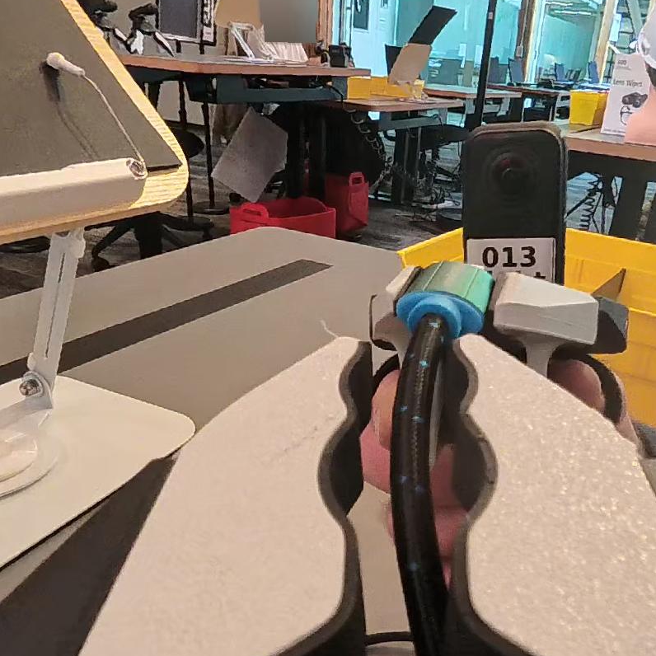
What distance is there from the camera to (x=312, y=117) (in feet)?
11.80

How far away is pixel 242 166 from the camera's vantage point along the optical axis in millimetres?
3914

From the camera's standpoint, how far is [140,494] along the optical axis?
8.9cm

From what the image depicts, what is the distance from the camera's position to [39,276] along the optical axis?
9.730 ft

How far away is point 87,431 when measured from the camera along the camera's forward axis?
472 mm

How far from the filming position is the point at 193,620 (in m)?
0.07

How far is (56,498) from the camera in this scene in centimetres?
40.3

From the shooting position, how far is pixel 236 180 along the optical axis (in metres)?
3.93

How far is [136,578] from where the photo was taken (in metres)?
0.08
